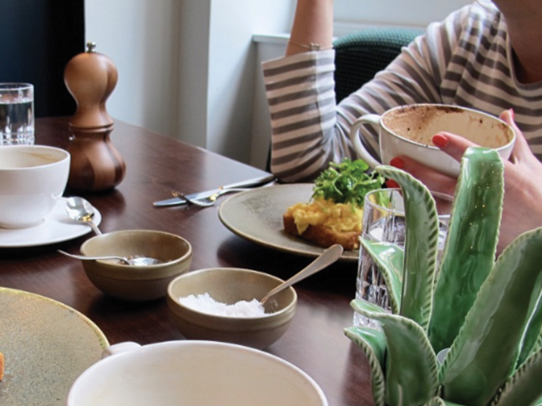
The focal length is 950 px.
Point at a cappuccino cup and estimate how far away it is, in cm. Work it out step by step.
Location: (423, 127)
Endpoints: (350, 135), (514, 132)
Apparent size = sqrt((514 - 350)^2 + (135 - 132)^2) = 164 px
Physical size ≈ 13.2 cm
Depth = focal length * physical size / apparent size = 950 * 13.2 / 164 = 76.5 cm
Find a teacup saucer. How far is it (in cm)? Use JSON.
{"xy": [10, 237], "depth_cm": 81.5}
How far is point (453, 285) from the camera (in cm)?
53.6
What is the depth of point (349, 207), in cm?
79.2
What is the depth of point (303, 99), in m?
1.11
